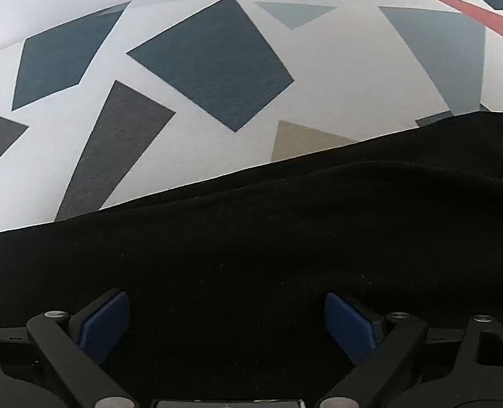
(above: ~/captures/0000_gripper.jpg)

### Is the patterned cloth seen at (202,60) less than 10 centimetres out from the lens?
No.

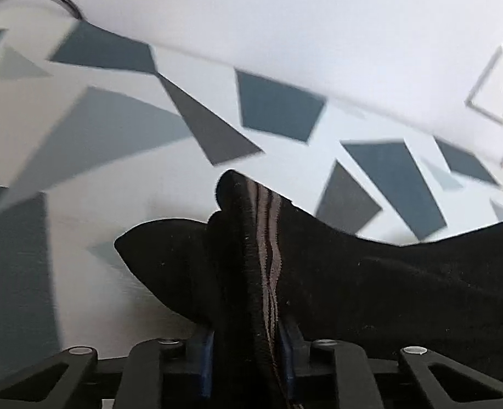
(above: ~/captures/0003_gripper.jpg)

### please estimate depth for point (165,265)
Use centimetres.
16

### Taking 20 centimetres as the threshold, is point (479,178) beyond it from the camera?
Yes.

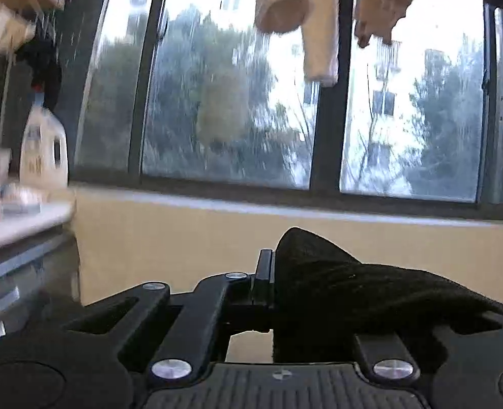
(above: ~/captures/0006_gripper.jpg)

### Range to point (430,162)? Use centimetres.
141

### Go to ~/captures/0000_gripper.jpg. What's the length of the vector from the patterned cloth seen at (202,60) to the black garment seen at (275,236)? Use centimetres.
16

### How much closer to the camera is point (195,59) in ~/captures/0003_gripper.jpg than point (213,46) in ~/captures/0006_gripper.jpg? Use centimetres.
99

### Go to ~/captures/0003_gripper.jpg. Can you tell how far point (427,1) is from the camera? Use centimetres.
39

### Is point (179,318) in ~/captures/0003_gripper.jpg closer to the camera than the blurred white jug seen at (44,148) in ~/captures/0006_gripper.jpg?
Yes.

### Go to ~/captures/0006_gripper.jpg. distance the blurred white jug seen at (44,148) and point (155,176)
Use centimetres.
47

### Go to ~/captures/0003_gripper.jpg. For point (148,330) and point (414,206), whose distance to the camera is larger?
point (414,206)

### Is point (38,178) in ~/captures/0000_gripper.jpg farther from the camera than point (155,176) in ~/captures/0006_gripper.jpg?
No.

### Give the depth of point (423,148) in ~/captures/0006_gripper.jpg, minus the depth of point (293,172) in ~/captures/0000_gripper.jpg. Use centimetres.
122

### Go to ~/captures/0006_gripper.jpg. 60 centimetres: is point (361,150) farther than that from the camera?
Yes.

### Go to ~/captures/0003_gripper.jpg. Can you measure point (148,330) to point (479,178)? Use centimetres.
45

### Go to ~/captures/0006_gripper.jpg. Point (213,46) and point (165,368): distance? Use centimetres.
150

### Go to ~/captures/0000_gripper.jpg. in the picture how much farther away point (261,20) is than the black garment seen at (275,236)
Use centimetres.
12

